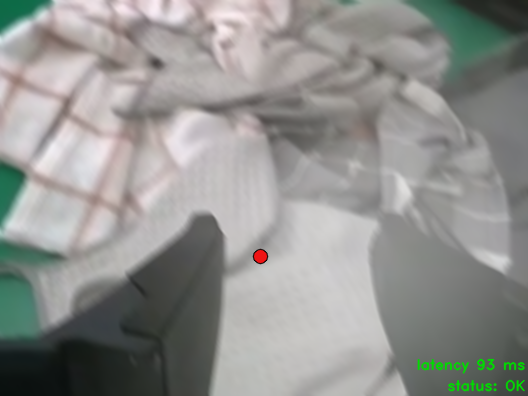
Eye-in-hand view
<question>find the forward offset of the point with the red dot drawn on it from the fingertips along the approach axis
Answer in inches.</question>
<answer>Around 6.2 in</answer>
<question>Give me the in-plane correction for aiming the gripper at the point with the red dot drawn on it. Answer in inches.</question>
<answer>0.2 in left, then 4.0 in down</answer>
